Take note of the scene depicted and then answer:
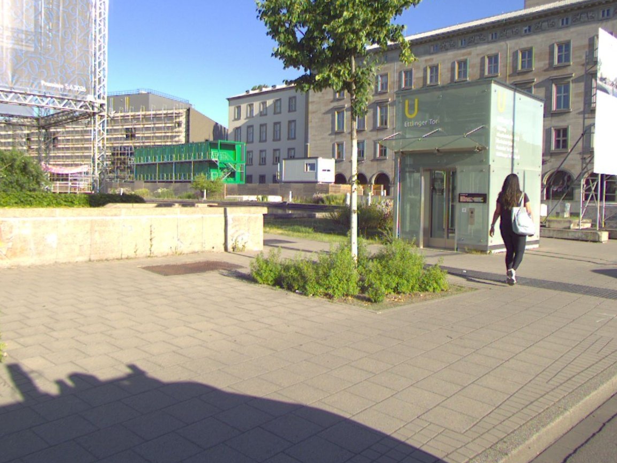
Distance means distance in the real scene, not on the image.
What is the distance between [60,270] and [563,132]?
2364 inches

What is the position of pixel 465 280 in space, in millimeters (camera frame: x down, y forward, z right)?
(767, 9207, 2581)

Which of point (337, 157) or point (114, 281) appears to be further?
point (337, 157)

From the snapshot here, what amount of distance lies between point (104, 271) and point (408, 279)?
463cm

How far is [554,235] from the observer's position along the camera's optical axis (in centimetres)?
1990

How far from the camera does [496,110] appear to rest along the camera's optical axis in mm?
13651

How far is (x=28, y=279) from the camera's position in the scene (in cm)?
716

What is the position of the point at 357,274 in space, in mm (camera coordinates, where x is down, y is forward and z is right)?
(597, 7908, 692)

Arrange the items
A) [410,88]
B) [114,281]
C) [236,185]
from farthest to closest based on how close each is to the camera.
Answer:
[236,185] > [410,88] > [114,281]

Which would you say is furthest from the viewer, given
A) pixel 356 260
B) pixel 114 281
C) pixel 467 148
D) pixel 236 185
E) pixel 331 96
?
pixel 331 96

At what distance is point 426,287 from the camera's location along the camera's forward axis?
821cm

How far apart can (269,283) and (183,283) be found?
129 cm

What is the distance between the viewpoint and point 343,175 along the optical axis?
7872 centimetres

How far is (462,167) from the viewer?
14242 mm

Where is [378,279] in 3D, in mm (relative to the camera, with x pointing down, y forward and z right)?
(628, 7457, 948)

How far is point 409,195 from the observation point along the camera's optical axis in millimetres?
15309

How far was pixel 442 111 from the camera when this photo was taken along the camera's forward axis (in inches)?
569

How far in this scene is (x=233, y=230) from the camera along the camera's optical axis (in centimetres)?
1152

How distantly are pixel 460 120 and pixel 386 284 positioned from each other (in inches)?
322

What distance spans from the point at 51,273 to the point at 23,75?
8.94m

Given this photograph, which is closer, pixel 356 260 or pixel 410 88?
pixel 356 260

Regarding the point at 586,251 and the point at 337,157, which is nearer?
the point at 586,251

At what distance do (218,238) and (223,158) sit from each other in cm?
6405
